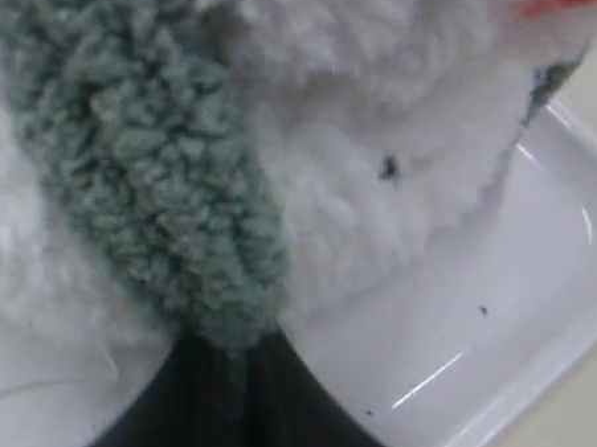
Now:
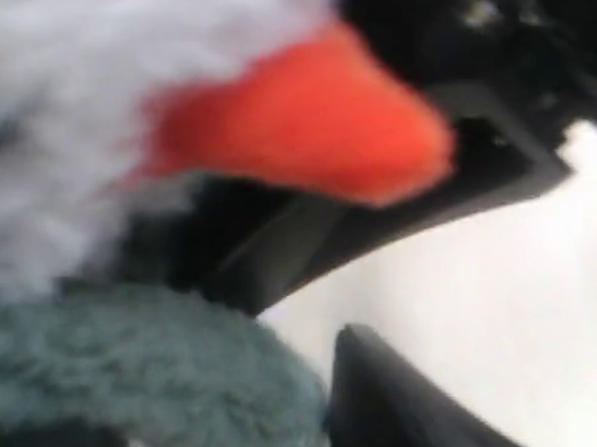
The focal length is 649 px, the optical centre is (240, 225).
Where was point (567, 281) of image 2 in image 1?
out of view
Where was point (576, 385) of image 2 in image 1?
out of view
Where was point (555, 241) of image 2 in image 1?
out of view
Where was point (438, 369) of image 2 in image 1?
out of view
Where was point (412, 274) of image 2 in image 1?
out of view
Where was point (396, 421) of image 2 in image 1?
on the gripper
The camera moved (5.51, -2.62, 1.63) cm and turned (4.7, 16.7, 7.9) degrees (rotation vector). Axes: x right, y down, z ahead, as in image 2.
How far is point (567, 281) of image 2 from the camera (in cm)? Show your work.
Same point in image 1: out of view, so can't triangulate
Depth by eye ≈ 27.3 cm
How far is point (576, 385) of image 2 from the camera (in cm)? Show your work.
Same point in image 1: out of view, so can't triangulate
Depth by eye ≈ 24.0 cm
